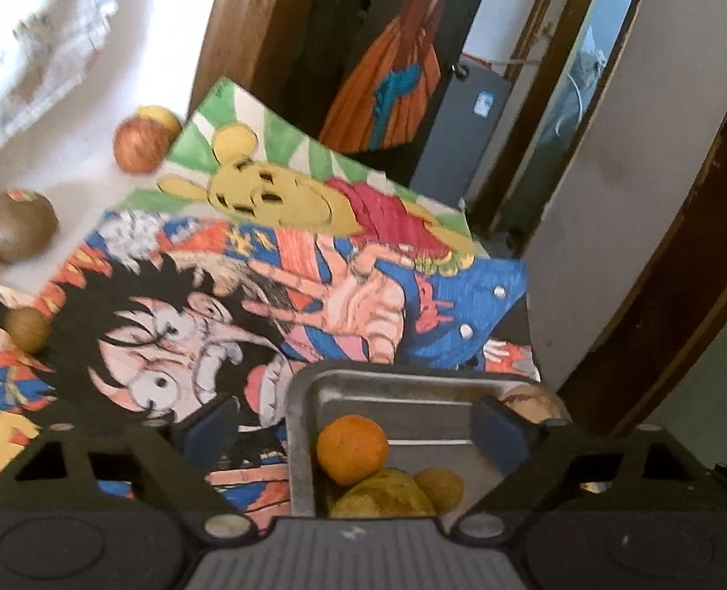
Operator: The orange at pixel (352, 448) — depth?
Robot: Approximately 20.3 centimeters
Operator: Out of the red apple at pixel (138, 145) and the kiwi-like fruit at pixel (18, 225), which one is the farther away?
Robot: The red apple
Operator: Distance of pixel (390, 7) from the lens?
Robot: Approximately 74.1 centimeters
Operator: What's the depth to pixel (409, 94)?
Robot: Approximately 107.5 centimeters
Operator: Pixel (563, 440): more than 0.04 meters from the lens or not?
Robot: Yes
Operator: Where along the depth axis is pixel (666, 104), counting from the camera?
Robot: Approximately 91.2 centimeters
